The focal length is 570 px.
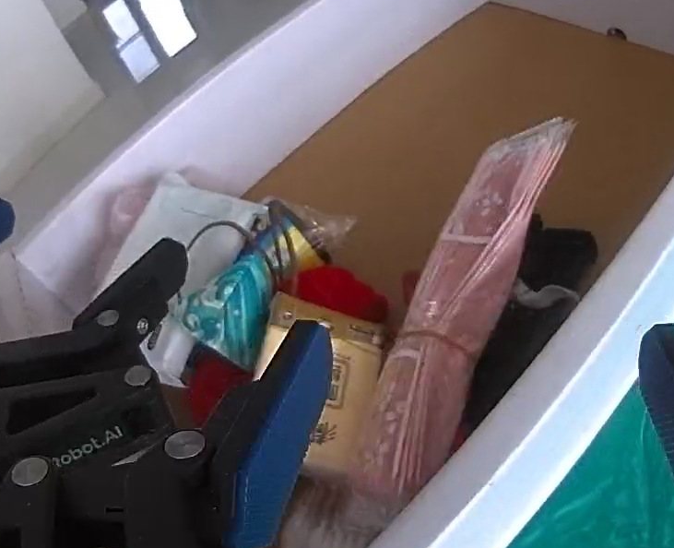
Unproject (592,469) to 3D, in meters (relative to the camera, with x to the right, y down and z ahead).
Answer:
(0.112, 0.095, 0.235)

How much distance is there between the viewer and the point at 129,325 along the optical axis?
172mm

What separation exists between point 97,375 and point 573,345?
0.148 meters

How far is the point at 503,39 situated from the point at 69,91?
172.5cm

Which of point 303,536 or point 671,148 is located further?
point 671,148

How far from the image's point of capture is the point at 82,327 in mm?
167

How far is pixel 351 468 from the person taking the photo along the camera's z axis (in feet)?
0.704

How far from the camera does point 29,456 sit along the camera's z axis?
0.127 m

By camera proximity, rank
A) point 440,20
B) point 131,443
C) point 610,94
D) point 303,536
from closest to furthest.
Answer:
point 131,443
point 303,536
point 610,94
point 440,20

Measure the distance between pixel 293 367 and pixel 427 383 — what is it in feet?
0.412

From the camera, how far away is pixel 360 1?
1.303 feet

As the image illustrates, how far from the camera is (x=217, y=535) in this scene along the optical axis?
74 mm

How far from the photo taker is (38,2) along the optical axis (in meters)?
1.466

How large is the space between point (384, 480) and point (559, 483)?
0.091 m

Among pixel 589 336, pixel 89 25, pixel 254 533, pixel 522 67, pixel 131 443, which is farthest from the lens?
pixel 89 25

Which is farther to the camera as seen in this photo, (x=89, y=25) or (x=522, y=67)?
(x=89, y=25)

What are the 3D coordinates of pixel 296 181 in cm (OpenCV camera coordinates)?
(-3.1, -6.7, 41.7)

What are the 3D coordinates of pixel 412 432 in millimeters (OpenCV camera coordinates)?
(27, 61, 211)

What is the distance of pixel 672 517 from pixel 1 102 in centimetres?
191.8

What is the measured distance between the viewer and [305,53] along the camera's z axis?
0.396 m

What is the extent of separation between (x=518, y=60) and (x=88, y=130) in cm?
178.7

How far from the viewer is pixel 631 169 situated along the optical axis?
31.2 centimetres

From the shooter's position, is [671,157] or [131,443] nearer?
[131,443]
